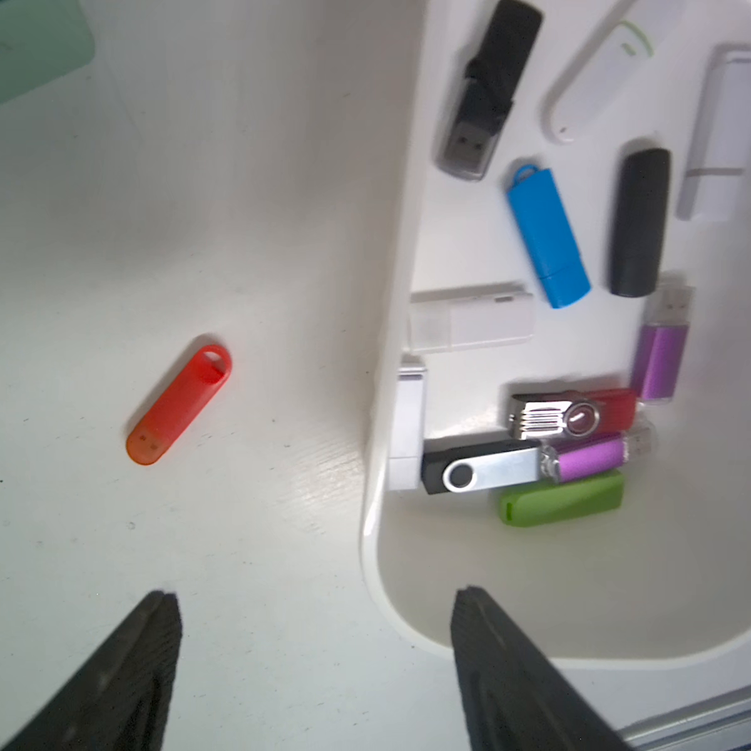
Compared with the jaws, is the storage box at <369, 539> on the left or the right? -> Right!
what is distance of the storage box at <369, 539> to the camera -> About 13.7 cm.
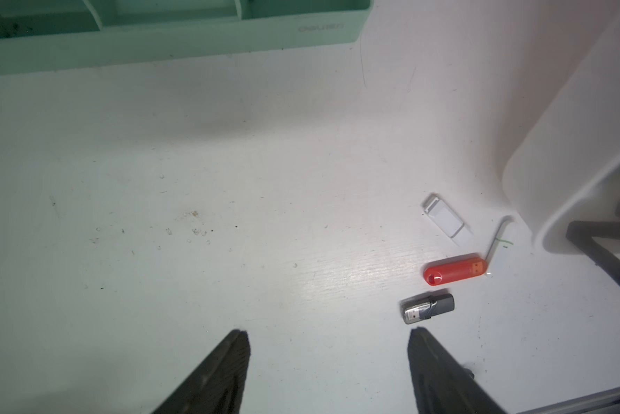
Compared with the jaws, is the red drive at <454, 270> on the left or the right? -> Right!
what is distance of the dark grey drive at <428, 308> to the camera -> About 23.8 cm.
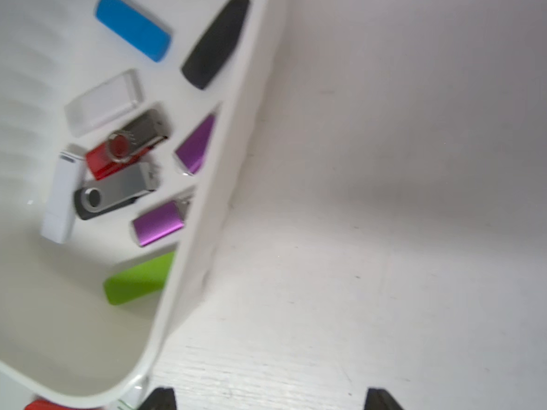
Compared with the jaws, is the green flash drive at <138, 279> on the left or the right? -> Left!
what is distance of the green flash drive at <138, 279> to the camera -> About 19.5 cm.
